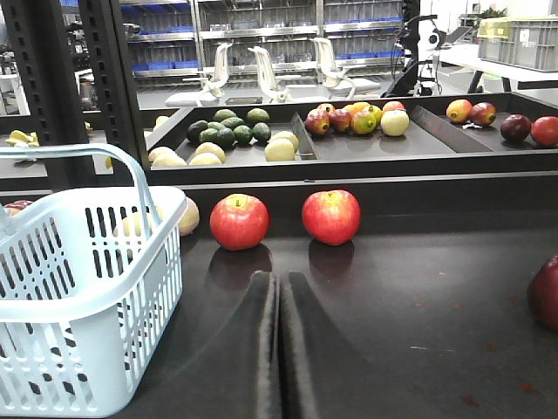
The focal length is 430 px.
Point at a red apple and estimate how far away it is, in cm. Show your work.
Position in the image: (239, 218)
Edges: (213, 235), (266, 208)
Size in the image = √((266 - 213)² + (235 - 208)²) = 59 px
Physical size ≈ 9.6 cm
Depth = focal length × physical size / size in the image = 430 × 9.6 / 59 = 70.0 cm
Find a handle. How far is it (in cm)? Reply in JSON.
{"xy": [76, 150], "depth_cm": 41.6}
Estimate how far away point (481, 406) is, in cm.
40.9
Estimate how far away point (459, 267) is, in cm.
63.6
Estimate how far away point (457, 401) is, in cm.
41.5
